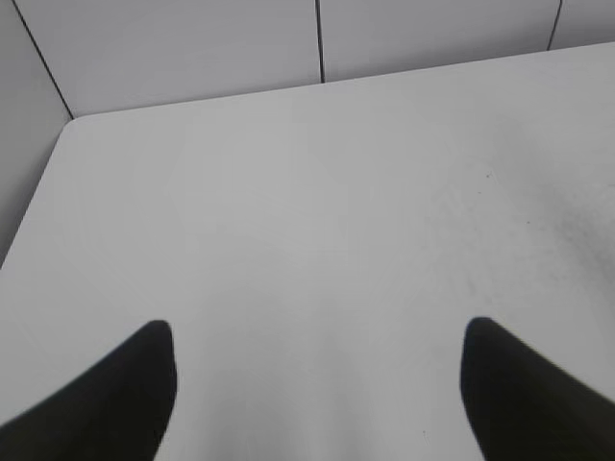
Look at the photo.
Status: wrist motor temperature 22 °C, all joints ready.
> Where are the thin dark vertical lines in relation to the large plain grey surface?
The thin dark lines are in the panels beyond the far edge of the large grey surface.
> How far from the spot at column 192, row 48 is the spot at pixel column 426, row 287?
48.9 centimetres
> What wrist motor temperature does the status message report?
22 °C
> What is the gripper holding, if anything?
Nothing
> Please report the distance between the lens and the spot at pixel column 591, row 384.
36.1 centimetres
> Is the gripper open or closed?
Open
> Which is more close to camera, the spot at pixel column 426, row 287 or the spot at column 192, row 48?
the spot at pixel column 426, row 287
